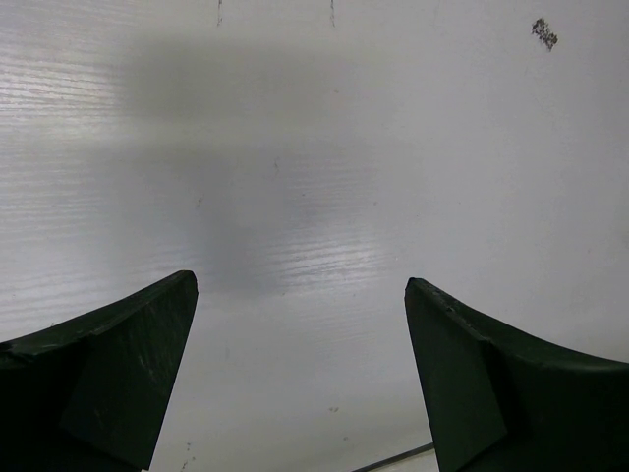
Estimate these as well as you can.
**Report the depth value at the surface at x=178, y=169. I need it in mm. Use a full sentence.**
The z-distance from the camera to the surface at x=178, y=169 is 215 mm.

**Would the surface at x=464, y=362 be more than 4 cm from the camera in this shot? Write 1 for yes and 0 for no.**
1

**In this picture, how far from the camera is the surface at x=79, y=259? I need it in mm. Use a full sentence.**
The surface at x=79, y=259 has a depth from the camera of 210 mm.

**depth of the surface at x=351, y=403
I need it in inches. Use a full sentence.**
Looking through the camera, the surface at x=351, y=403 is about 13.1 in away.

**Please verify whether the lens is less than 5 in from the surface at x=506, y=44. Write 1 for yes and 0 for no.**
0

